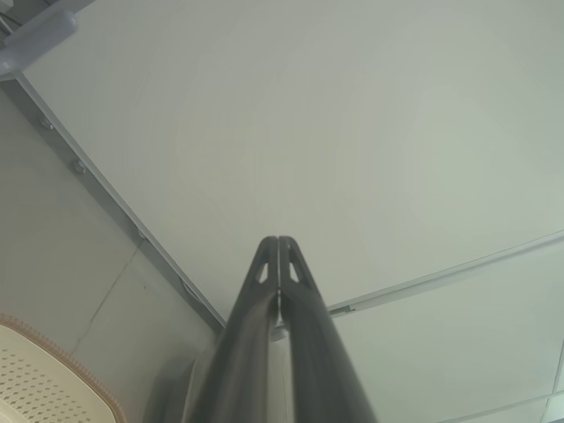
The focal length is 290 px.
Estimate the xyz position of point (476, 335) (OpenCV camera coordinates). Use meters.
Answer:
(0.744, 0.474, 1.046)

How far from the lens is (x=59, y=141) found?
0.706 m

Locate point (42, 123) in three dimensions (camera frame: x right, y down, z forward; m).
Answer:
(-0.568, -0.211, 0.671)

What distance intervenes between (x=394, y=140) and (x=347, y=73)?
192 mm

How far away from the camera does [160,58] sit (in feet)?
1.863

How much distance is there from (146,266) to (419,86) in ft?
2.768

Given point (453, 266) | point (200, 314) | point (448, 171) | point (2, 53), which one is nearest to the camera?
point (2, 53)

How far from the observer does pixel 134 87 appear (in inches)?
23.33

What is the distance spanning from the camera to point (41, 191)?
60.7 cm

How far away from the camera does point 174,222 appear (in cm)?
76.8

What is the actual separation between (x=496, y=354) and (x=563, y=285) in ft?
1.274

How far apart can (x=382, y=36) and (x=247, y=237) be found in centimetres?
56.2

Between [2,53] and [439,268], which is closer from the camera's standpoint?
[2,53]

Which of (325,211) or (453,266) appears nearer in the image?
(325,211)

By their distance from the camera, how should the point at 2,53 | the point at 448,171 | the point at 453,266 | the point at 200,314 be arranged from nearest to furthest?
the point at 2,53 → the point at 448,171 → the point at 453,266 → the point at 200,314

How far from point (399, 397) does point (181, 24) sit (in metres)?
1.582

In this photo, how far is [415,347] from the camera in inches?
42.49

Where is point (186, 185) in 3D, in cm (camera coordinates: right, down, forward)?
(-23.4, -6.4, 71.2)

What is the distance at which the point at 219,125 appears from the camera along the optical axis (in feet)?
2.103

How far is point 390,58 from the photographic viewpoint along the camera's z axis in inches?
23.04

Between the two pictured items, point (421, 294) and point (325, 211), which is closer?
point (325, 211)

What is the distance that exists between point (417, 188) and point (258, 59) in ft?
1.618

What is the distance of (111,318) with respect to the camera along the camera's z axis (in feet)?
2.136
